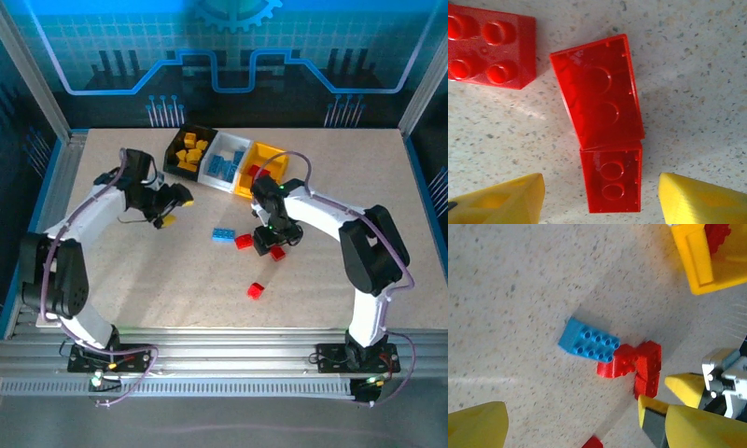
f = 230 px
To be in line with the yellow bin near 716,254, the fingertips should slide 170 millimetres right.
The axial distance from the jaws to the yellow bin near 716,254 is 250 millimetres.
In the photo, the red bricks near 633,364 is found to the right of the gripper.
